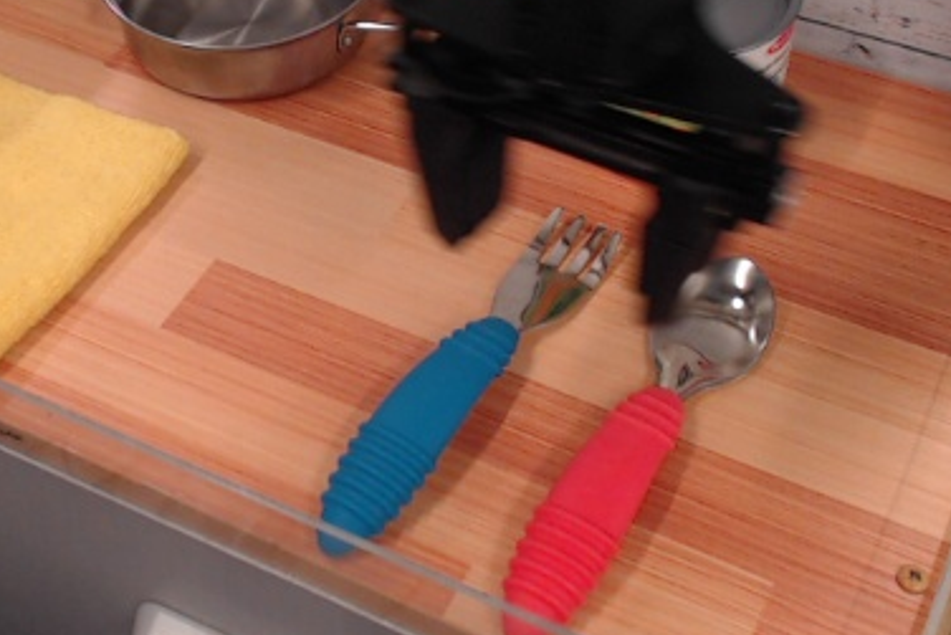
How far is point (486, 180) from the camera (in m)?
0.39
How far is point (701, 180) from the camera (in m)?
0.33
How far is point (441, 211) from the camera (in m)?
0.39
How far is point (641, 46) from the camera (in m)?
0.33
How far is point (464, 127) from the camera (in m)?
0.37
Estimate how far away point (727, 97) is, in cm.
33.1
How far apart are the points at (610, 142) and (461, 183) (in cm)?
4.4
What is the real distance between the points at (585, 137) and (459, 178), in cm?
3.7
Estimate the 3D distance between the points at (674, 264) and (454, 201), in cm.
5.9
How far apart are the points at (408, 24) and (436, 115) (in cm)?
2.3
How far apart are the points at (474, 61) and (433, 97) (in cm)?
1.7
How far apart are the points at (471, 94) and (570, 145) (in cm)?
2.7
